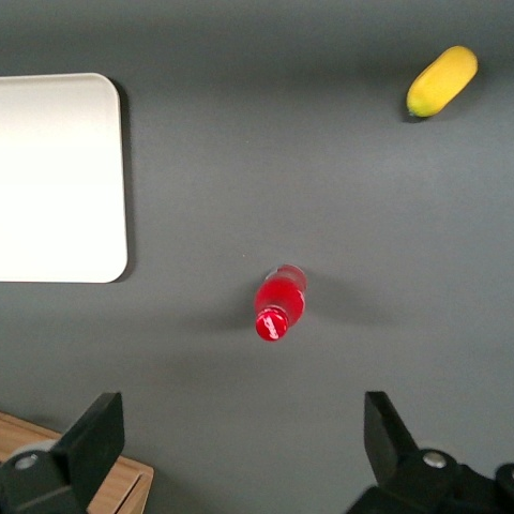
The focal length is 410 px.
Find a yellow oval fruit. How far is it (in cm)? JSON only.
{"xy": [451, 72], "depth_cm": 43.8}
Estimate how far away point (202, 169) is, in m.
0.526
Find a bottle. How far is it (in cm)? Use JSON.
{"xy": [280, 300], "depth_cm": 38.0}
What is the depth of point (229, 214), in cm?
53.0
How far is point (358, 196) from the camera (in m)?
0.512
